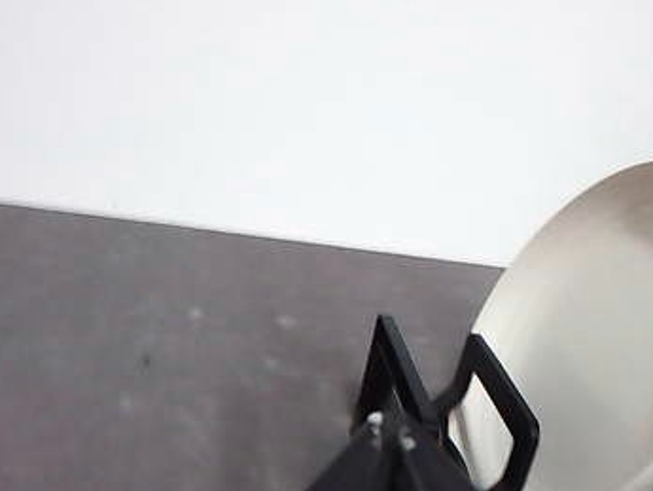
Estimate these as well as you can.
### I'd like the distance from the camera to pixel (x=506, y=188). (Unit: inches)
The camera is 32.6 in from pixel (x=506, y=188).

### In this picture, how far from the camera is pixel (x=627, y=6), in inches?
I'd estimate 30.8 in.

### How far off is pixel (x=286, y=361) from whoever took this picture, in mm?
Pixel (x=286, y=361) sits about 562 mm away.

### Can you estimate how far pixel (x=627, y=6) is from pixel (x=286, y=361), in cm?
Looks like 47.6 cm.

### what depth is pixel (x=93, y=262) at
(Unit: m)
I'd estimate 0.663 m.

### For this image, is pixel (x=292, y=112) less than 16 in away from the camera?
nope

